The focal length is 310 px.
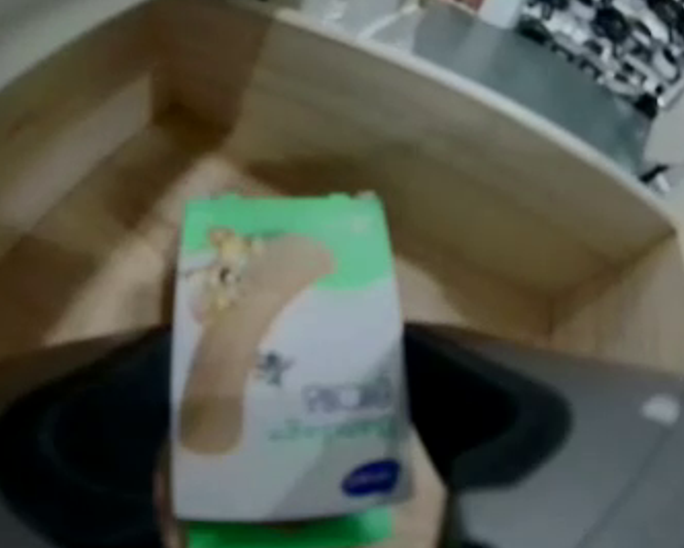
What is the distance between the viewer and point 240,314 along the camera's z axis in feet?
0.328

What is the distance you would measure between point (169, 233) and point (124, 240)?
21 millimetres

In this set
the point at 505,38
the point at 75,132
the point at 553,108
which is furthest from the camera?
the point at 505,38

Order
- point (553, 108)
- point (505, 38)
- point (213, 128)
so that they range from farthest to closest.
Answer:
point (505, 38), point (553, 108), point (213, 128)

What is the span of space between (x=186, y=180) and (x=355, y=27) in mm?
162

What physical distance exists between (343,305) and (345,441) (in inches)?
1.69

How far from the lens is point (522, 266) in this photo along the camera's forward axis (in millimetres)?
147

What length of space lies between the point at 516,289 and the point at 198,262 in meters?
0.148

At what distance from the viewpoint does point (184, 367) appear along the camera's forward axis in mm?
96

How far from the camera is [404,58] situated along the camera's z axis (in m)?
0.089

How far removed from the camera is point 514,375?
0.073 meters

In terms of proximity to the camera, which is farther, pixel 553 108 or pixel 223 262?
pixel 553 108

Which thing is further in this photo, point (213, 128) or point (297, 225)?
point (213, 128)

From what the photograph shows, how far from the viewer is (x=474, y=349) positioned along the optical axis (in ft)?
0.296

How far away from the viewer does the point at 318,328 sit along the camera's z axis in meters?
0.104

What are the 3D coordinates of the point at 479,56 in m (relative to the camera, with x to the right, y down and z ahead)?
(0.808, -1.118, 1.391)

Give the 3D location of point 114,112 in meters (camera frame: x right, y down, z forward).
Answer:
(-0.110, -0.073, 0.111)

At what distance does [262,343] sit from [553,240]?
12.3cm

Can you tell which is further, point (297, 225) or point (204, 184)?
point (204, 184)

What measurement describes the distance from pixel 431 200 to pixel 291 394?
0.094m

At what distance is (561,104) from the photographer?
134.7 centimetres

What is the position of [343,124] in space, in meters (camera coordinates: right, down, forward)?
(0.002, -0.060, 0.118)

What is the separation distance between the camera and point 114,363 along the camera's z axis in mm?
71
